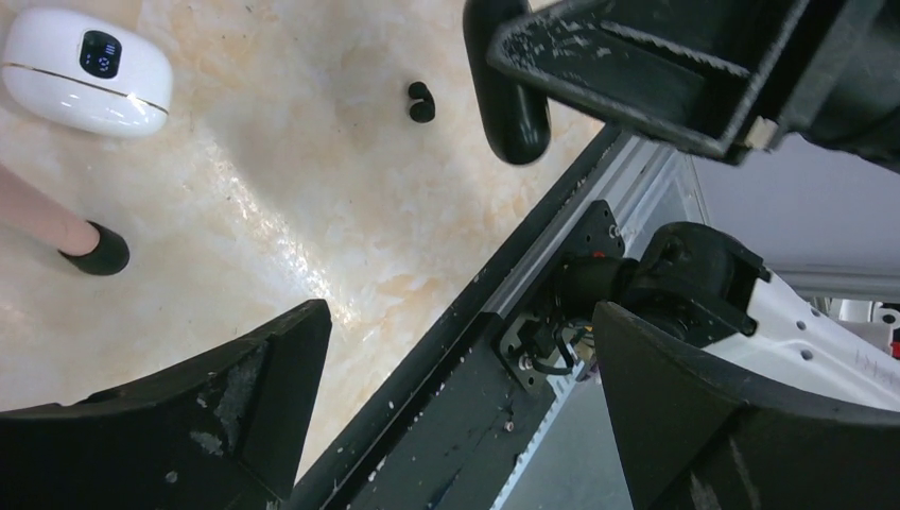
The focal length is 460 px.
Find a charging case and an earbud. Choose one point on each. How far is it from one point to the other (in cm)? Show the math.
Charging case: pixel (85, 71), depth ≈ 17.9 cm
Earbud: pixel (420, 95), depth ≈ 31.0 cm
Offset across the image ≈ 12.7 cm
Depth offset = 31.0 - 17.9 = 13.1 cm
Total distance = sqrt(offset across the image^2 + depth offset^2) = sqrt(12.7^2 + 13.1^2) = 18.2 cm
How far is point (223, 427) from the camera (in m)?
0.082
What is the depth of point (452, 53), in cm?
33.5
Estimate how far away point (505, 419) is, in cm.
37.4
